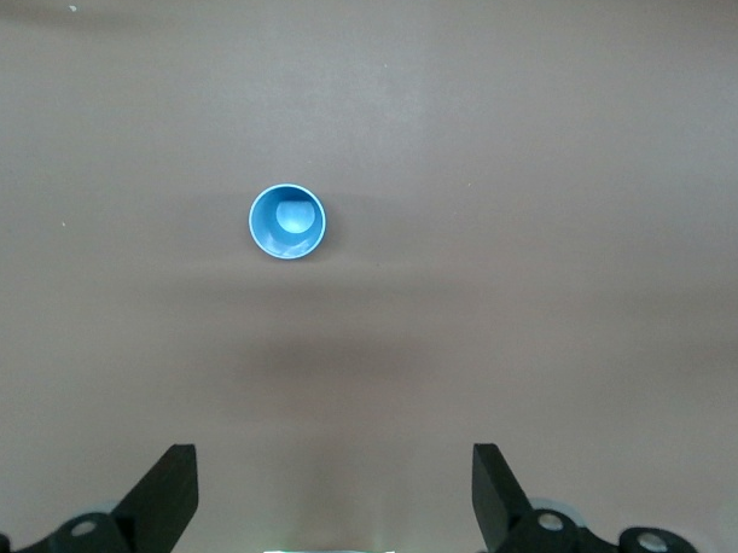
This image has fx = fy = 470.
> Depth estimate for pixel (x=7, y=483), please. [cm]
About 64.6 centimeters
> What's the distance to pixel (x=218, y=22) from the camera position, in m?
About 0.535 meters
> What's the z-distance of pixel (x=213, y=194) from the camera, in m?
About 0.579 meters
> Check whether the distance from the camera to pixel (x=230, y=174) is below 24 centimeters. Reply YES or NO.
NO
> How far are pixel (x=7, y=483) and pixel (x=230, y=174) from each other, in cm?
About 53.8 centimeters
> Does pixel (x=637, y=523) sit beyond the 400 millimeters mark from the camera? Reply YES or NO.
YES
